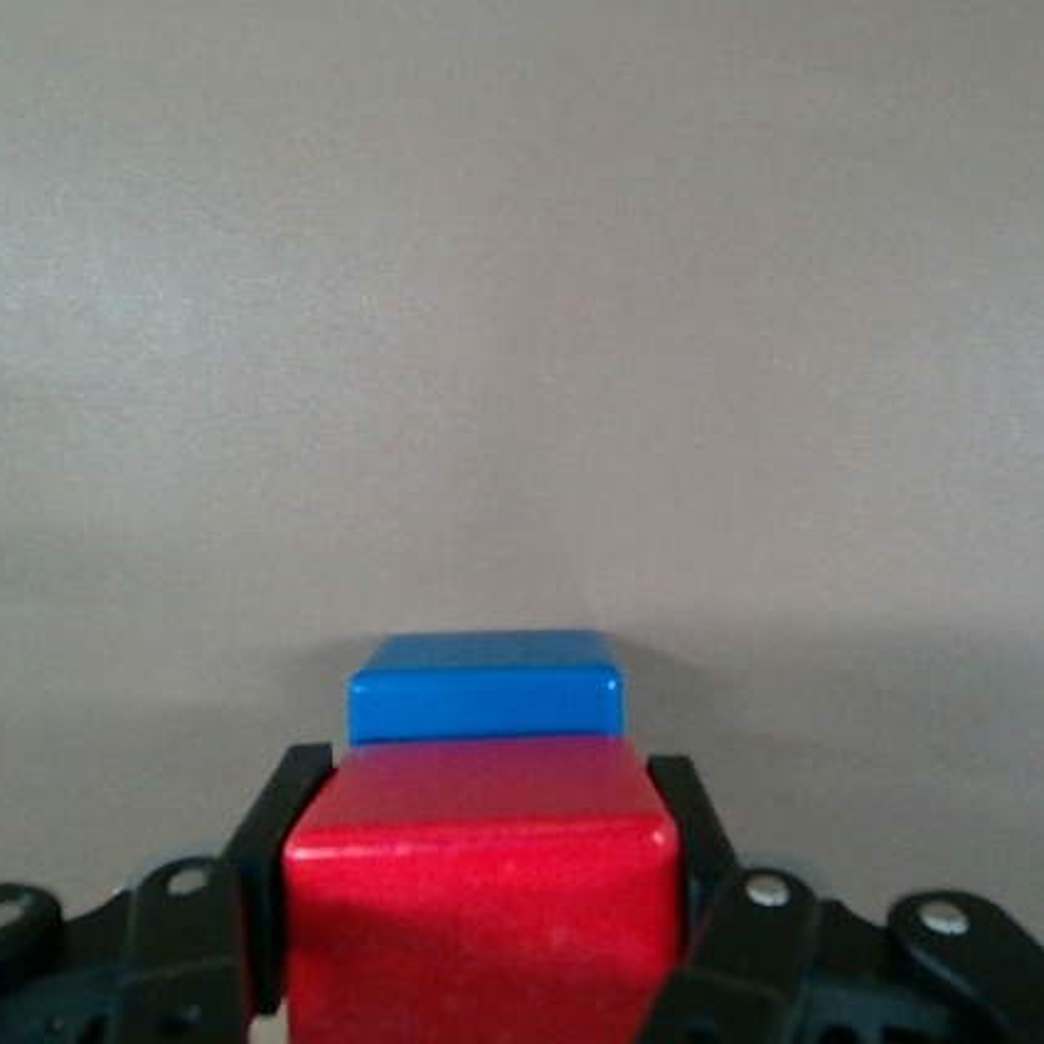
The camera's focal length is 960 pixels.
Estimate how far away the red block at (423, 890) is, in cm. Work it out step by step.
True size ≈ 5.1 cm
Opposite edges: (286, 890), (678, 890)
Size in the image = 678 − 286 = 392 px
Distance = focal length × true size ÷ size in the image = 960 × 5.1 ÷ 392 = 12.5 cm
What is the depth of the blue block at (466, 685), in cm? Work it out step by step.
True size ≈ 5.0 cm
Opposite edges: (351, 690), (622, 680)
Size in the image = √((622 − 351)² + (690 − 680)²) = 271 px
Distance = focal length × true size ÷ size in the image = 960 × 5.0 ÷ 271 = 17.7 cm
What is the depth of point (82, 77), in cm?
22.2
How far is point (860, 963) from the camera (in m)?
0.108
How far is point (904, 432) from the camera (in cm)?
22.6
